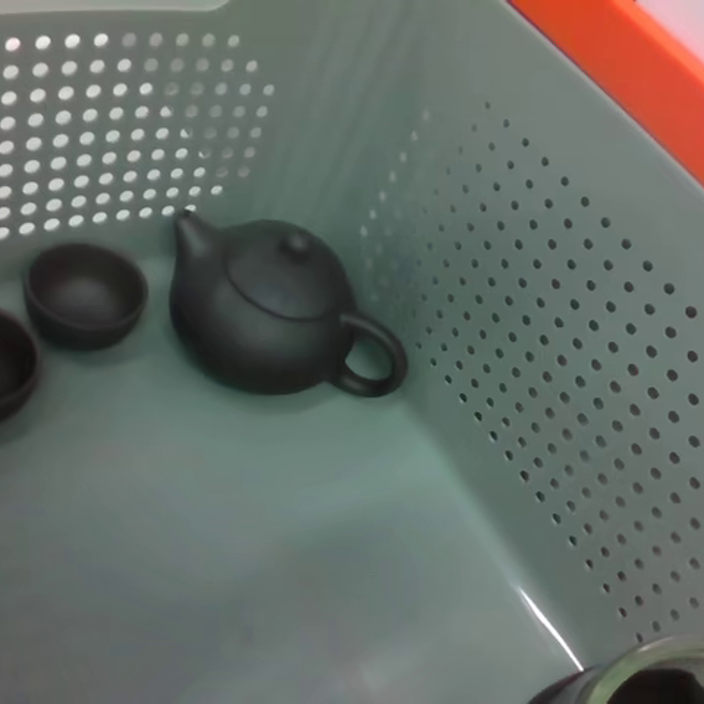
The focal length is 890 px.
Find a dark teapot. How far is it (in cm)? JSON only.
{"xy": [263, 308], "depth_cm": 36.0}
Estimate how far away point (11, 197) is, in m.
0.33
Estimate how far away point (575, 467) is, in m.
0.34
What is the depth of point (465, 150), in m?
0.34
